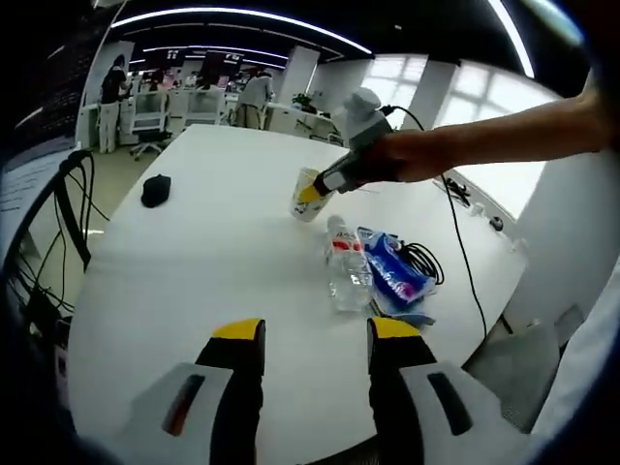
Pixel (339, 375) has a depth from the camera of 185 millimetres.
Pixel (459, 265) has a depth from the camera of 469 millimetres.
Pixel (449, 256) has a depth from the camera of 494 millimetres.
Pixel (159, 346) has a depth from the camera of 140 millimetres.
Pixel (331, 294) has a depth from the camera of 274 millimetres.
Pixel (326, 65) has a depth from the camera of 5096 millimetres.
